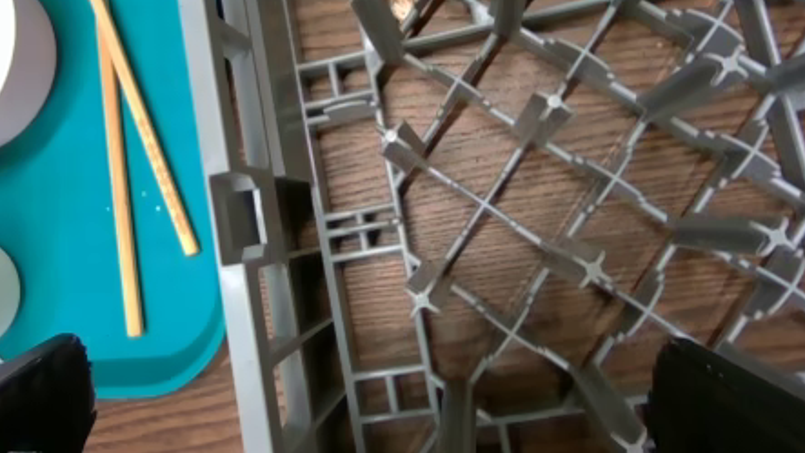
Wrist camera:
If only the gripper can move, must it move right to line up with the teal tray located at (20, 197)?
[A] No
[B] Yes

[A]

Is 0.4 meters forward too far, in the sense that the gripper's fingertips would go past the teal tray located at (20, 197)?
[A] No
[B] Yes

[B]

